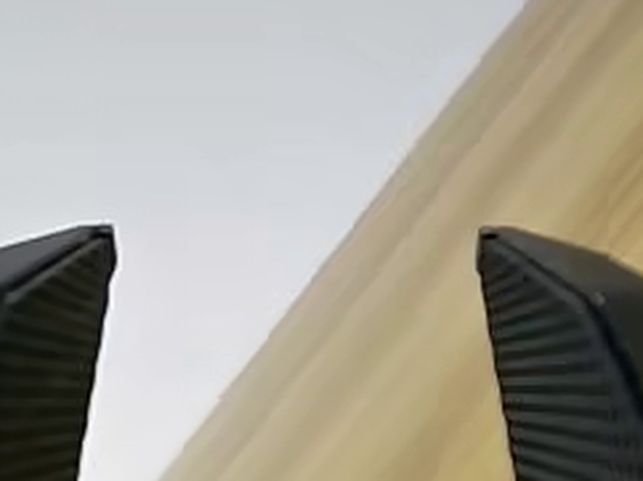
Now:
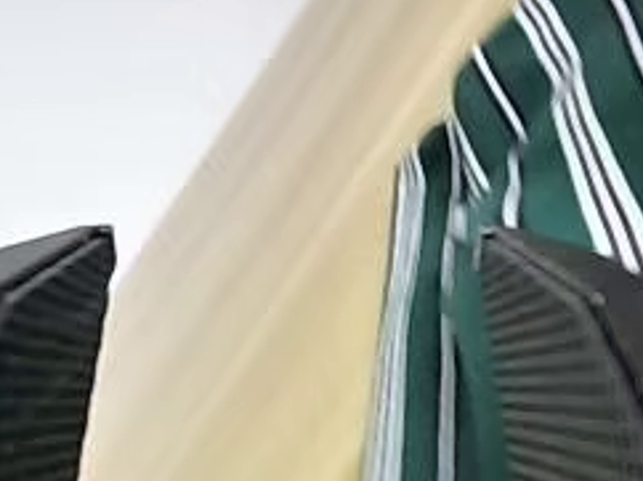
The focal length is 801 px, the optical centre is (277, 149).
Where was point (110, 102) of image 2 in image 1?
[237, 204]
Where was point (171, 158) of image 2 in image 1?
[299, 268]
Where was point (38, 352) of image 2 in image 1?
on the gripper
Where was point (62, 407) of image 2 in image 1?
on the gripper
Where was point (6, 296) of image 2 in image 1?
on the gripper
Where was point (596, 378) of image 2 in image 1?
on the gripper
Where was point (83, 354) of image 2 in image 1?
on the gripper
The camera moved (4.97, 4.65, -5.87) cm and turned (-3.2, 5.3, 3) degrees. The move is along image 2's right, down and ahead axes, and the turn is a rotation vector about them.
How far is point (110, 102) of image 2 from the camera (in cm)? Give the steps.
In image 1: (237, 204)
Lens distortion: small
With the camera's turn undone = (237, 204) rotated by (3.2, -5.3, -3) degrees = (164, 163)
Shift in y = 163 − 102 = 61 px
Pixels from centre = 163 − 149 = 14 px
Depth = (focal length × move down − pixels from centre × move ahead) / shift = (801 × 4.65 − 14 × (-5.87)) / 61 = (3724.65 − (-82.18)) / 61 = 3806.83 / 61 = 62.4 cm
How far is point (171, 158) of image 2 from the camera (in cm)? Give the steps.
In image 1: (299, 268)
Lens distortion: small
With the camera's turn undone = (299, 268) rotated by (3.2, -5.3, -3) degrees = (230, 223)
Shift in y = 223 − 158 = 65 px
Pixels from centre = 223 − 149 = 74 px
Depth = (focal length × move down − pixels from centre × move ahead) / shift = (801 × 4.65 − 74 × (-5.87)) / 65 = (3724.65 − (-434.38)) / 65 = 4159.03 / 65 = 64.0 cm
